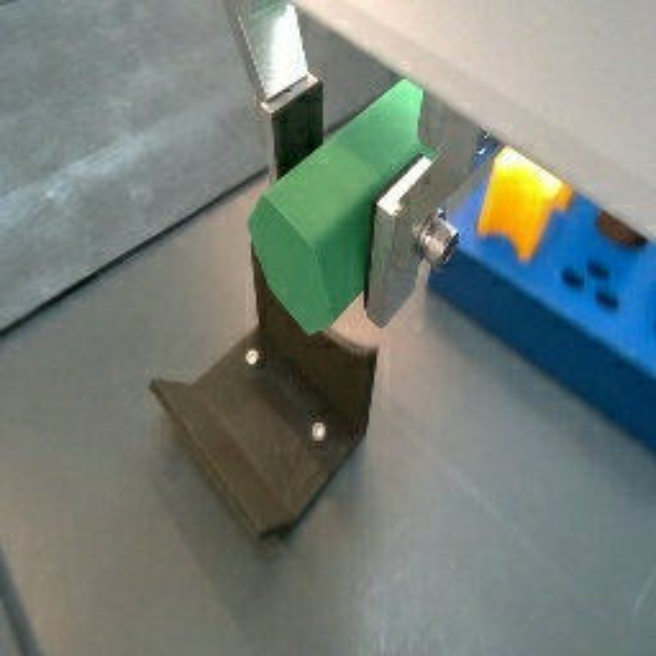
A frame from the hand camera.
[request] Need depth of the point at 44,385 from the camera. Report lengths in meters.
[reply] 0.324 meters.
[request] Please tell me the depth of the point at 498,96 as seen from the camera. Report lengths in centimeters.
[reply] 6.8 centimeters.
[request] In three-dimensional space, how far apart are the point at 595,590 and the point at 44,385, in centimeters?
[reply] 41.5 centimeters.
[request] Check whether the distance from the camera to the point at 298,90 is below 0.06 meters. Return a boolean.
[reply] False
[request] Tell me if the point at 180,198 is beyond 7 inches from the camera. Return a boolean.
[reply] True
